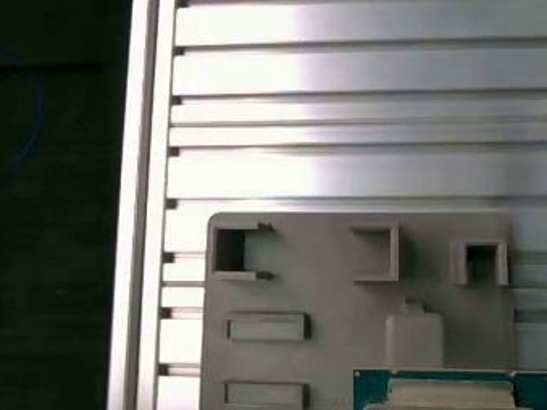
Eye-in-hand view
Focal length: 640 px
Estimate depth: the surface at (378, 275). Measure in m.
0.43 m
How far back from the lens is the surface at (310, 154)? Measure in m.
0.48 m
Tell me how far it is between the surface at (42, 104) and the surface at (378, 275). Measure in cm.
121 cm
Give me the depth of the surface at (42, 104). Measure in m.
1.45 m
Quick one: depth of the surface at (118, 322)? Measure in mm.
492 mm
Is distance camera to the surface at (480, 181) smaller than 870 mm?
Yes
